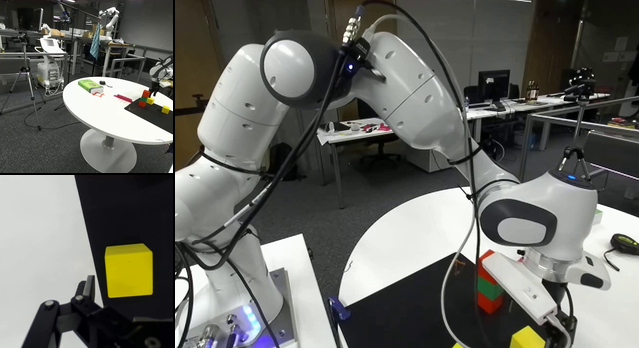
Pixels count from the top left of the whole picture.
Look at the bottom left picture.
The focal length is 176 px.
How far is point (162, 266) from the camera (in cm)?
24.0
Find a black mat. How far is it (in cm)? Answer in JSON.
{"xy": [172, 218], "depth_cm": 22.3}
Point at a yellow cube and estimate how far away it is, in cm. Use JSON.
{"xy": [129, 275], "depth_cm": 19.0}
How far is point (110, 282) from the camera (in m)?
0.19
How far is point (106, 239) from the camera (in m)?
0.23
